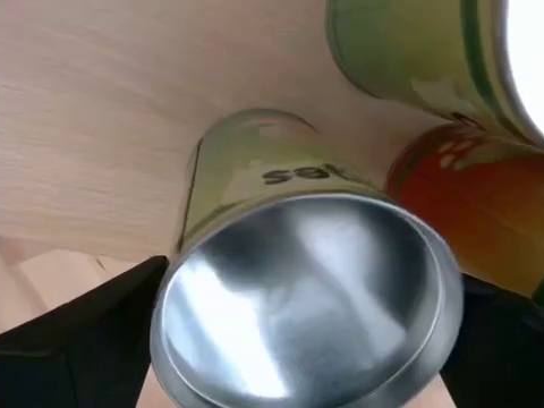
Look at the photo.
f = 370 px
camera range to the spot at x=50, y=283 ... 22.3 centimetres
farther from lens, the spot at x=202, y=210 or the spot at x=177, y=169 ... The spot at x=177, y=169
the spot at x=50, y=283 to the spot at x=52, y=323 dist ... 19.1 centimetres
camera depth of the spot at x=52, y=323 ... 6.3 centimetres
